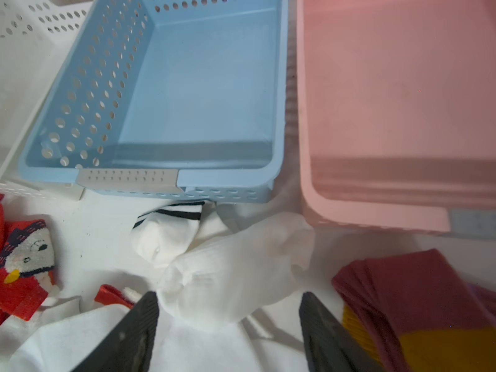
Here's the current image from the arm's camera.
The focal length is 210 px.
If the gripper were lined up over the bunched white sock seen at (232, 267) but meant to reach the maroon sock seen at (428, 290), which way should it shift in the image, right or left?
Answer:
right
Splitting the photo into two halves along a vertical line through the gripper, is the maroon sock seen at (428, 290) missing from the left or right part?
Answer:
left
